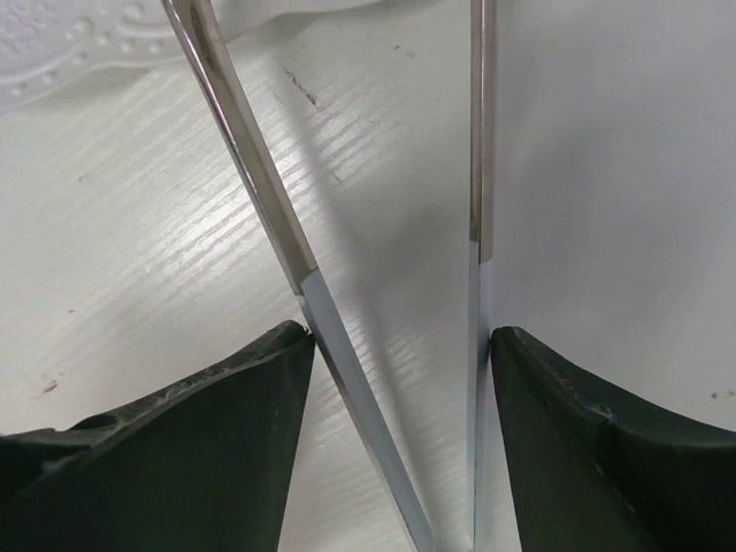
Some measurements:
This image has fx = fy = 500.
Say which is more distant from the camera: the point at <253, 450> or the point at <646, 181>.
point at <646, 181>
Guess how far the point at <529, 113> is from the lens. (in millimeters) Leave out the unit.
152
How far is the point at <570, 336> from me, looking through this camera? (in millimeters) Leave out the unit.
170
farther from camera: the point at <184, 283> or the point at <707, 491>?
point at <184, 283>
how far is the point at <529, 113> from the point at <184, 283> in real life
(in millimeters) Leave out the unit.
132
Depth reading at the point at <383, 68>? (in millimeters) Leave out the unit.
154
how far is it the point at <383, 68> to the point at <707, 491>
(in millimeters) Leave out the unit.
141
